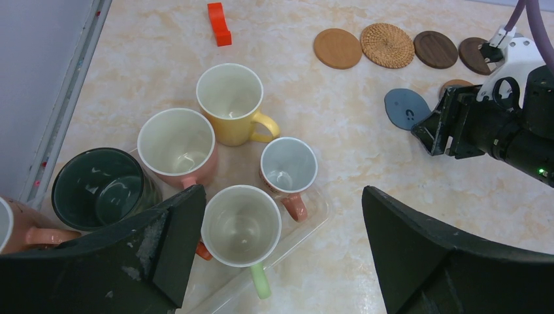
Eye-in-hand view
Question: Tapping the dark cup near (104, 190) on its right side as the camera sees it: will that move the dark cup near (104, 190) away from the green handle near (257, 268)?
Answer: yes

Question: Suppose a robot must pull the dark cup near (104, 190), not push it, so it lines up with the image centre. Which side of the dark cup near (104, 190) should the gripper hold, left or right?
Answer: right

